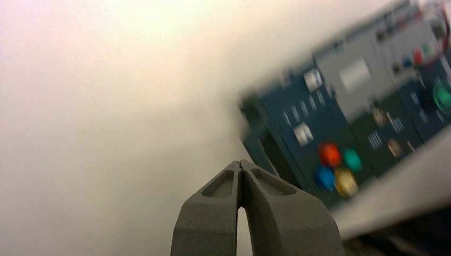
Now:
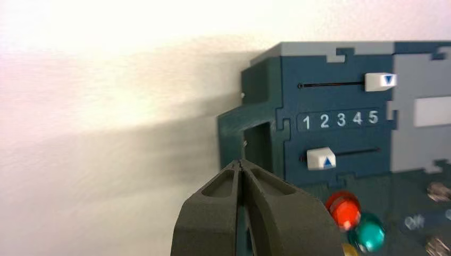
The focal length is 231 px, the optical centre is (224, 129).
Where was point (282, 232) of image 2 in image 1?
on the gripper
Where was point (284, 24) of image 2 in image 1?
out of view
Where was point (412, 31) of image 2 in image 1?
out of view
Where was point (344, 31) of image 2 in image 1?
out of view
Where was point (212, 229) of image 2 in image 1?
on the gripper
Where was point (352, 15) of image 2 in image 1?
out of view
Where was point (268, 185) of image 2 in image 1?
on the gripper
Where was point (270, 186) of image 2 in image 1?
on the gripper
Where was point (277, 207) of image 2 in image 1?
on the gripper
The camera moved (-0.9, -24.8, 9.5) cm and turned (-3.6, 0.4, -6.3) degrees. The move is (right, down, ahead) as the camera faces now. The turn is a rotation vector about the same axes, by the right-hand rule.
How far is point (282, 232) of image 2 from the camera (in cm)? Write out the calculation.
Match in image 1: it moves with the camera, so can't triangulate
Depth ≈ 7.0 cm
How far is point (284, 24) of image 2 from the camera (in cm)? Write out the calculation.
Match in image 1: out of view, so can't triangulate
Depth ≈ 18.3 cm
